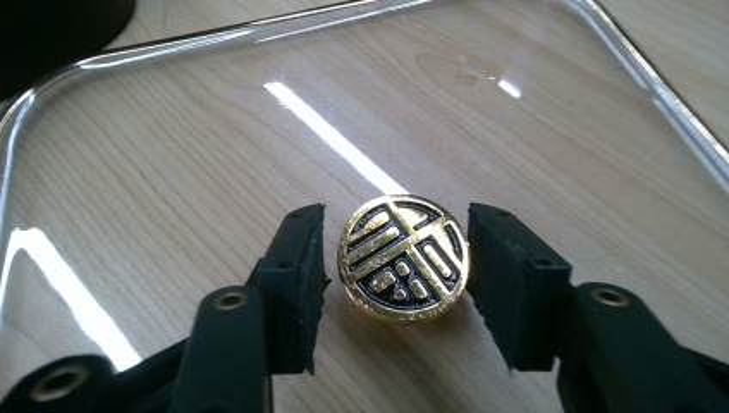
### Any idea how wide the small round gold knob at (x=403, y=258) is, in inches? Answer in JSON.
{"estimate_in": 1.1}

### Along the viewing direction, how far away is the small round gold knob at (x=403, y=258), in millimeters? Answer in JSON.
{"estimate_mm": 80}

